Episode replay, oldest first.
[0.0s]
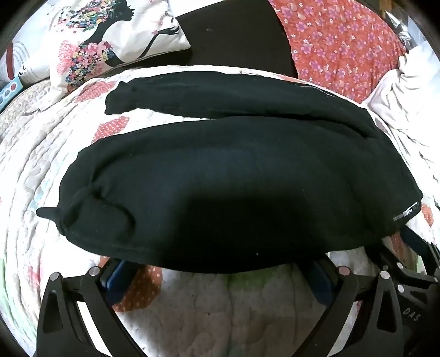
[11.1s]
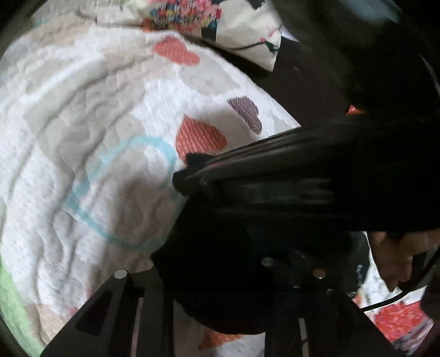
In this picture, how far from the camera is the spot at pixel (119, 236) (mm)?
108 mm.
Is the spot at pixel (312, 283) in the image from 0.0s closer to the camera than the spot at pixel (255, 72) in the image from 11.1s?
Yes.
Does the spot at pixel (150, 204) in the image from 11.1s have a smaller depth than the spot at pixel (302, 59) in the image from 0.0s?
Yes.
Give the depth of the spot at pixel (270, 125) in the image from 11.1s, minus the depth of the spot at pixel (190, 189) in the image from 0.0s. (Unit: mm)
183 mm.
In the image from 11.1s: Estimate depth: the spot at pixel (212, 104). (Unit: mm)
220 mm.
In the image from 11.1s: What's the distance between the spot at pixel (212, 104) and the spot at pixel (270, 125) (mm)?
125 mm.
